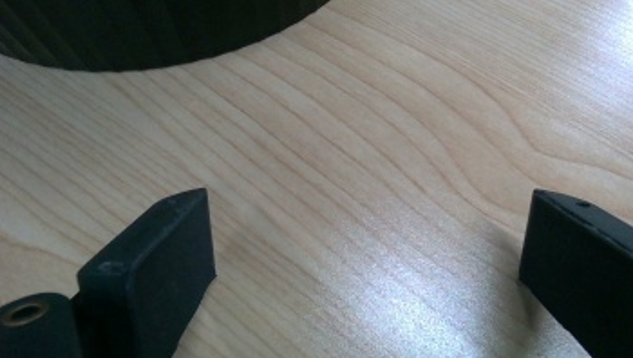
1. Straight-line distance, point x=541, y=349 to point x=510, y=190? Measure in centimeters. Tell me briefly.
The direct distance between point x=541, y=349 and point x=510, y=190 works out to 4.3 cm.
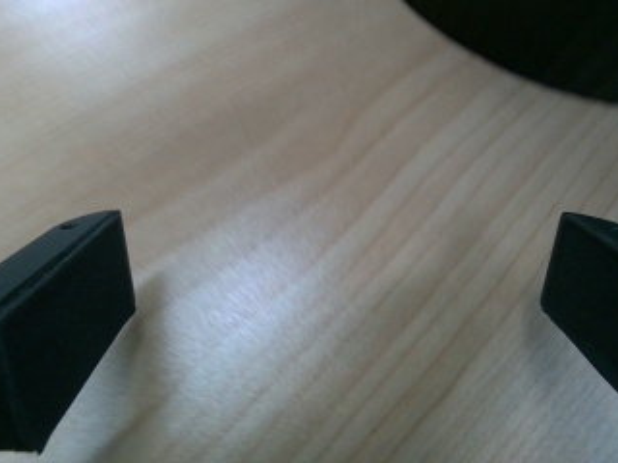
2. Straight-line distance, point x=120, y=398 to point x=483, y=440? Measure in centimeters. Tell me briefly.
The direct distance between point x=120, y=398 and point x=483, y=440 works out to 8.4 cm.
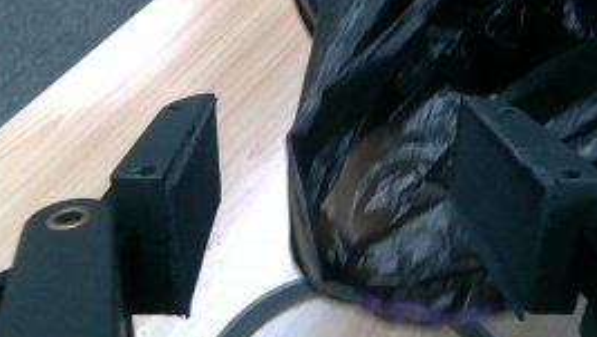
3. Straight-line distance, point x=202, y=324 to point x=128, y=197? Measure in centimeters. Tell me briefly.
The direct distance between point x=202, y=324 and point x=128, y=197 works out to 33.0 cm.
